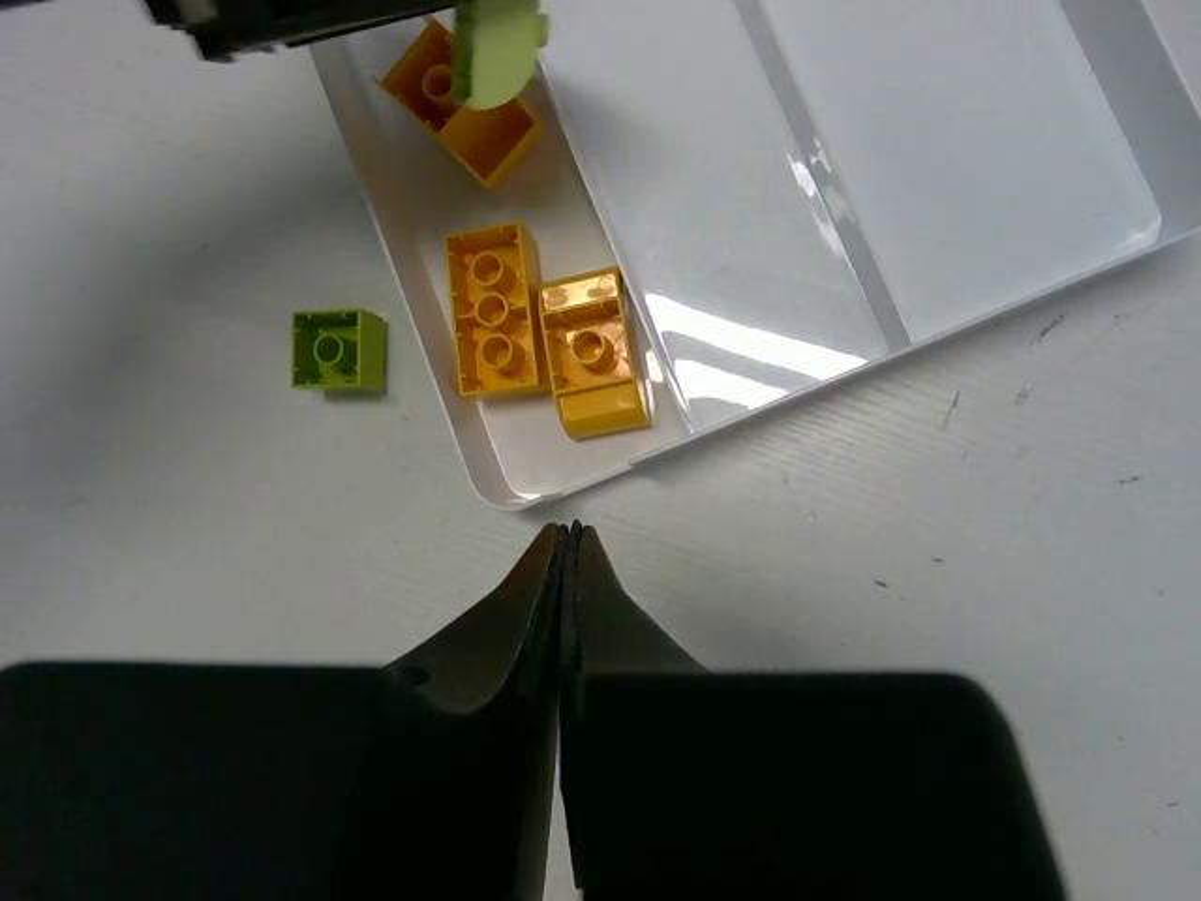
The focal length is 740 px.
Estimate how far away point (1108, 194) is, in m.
0.258
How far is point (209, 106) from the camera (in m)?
0.337
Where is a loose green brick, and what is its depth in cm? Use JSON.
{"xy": [338, 351], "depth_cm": 31.1}
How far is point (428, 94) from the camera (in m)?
0.267
